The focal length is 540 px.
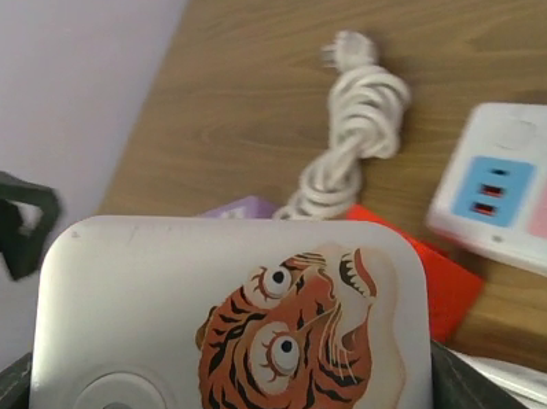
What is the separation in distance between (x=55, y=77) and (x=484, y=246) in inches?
26.32

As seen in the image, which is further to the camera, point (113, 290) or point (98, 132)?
point (98, 132)

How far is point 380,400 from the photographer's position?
7.3 centimetres

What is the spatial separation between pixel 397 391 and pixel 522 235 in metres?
0.204

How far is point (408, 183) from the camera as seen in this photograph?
35.8cm

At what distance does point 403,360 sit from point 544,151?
225mm

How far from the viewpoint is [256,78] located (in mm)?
559

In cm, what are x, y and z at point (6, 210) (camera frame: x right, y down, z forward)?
(-15.3, 0.4, 29.6)

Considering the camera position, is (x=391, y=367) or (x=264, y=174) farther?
(x=264, y=174)

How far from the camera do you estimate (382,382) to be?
0.242 ft

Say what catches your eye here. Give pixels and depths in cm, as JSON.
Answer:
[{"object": "white cube adapter", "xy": [232, 368], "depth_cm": 7.1}]

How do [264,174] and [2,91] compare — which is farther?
[2,91]

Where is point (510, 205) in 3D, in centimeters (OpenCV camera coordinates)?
(11.3, 0.0, 26.7)

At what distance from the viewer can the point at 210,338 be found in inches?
2.83

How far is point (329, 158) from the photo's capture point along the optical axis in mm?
370

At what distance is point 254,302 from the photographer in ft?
0.242

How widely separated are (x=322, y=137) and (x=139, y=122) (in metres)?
0.411

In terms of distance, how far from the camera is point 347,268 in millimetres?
77
